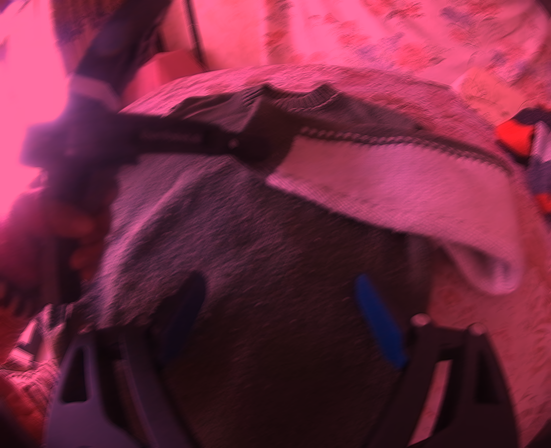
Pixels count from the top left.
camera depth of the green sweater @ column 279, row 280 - 121 millimetres.
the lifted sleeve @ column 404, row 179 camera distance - 129 millimetres.
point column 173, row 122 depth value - 82 millimetres.
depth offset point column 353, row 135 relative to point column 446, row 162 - 49 millimetres.
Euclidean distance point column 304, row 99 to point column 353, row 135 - 129 millimetres.
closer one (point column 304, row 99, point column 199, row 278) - Point column 199, row 278.
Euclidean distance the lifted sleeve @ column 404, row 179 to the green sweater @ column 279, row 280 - 105 millimetres.
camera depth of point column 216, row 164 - 211 millimetres.
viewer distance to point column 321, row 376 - 85 millimetres.
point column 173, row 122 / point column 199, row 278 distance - 74 millimetres.
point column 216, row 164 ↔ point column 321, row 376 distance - 199 millimetres.
